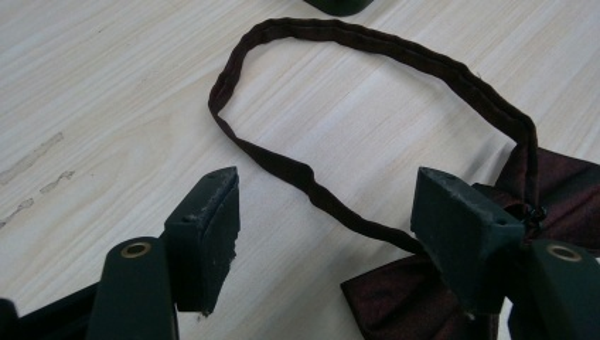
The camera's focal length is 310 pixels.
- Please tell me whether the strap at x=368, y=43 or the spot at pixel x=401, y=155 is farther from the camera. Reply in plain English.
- Given the strap at x=368, y=43 and the spot at pixel x=401, y=155, the farther one from the lens is the strap at x=368, y=43.
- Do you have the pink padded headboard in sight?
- no
